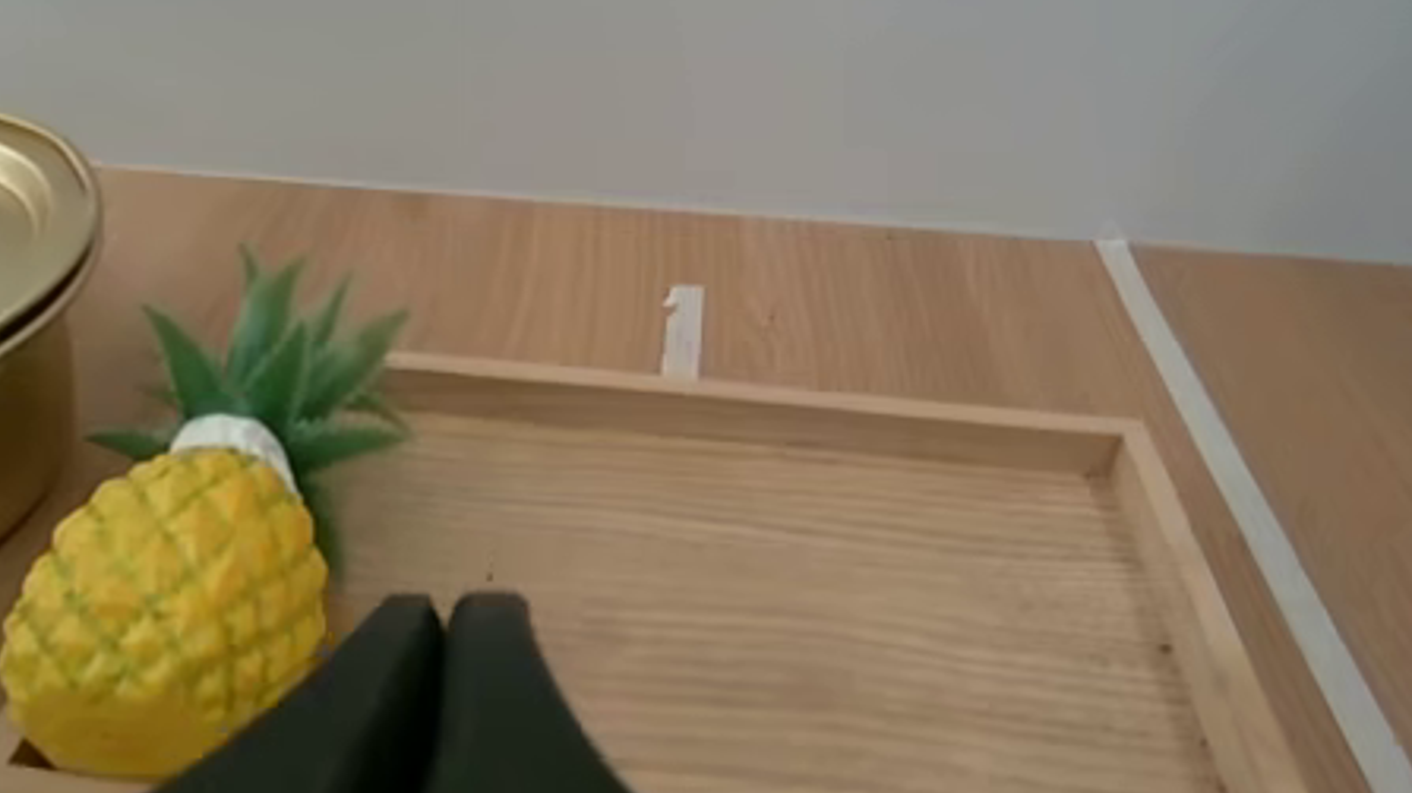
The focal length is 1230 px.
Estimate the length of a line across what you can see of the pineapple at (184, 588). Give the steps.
True span ≈ 11.0 cm
Edge pixels: (100, 771), (308, 321)
Span in pixels = √((308 − 100)² + (771 − 321)²) = 496 px
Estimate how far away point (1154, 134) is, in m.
0.456
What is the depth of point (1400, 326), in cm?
43.2
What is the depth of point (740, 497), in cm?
33.4
